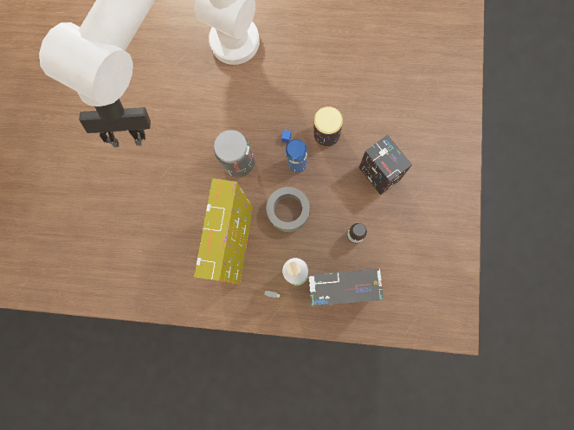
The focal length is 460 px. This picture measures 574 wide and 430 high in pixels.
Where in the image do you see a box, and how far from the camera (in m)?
[224, 233], 0.967 m

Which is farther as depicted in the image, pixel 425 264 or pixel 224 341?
pixel 224 341

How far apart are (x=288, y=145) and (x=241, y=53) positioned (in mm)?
355

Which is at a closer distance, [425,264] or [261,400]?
[425,264]

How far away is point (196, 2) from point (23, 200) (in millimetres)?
726

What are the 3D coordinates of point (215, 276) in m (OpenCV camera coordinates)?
(-0.148, 0.126, 0.953)

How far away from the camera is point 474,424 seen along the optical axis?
5.712 feet

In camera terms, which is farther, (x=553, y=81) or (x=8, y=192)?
(x=553, y=81)

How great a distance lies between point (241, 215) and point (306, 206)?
0.619ft

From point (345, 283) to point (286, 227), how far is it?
0.854 ft

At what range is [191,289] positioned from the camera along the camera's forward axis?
4.055 ft

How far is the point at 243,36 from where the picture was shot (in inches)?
50.46

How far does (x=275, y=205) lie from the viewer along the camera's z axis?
1254 mm

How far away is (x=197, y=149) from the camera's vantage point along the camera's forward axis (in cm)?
130.3

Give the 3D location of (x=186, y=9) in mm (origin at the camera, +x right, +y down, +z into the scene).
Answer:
(-301, -616, 1380)

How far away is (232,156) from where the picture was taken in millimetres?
1142

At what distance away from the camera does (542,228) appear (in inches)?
72.91

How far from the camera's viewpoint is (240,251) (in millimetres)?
1158

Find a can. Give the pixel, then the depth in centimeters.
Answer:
[327,126], 118.0 centimeters
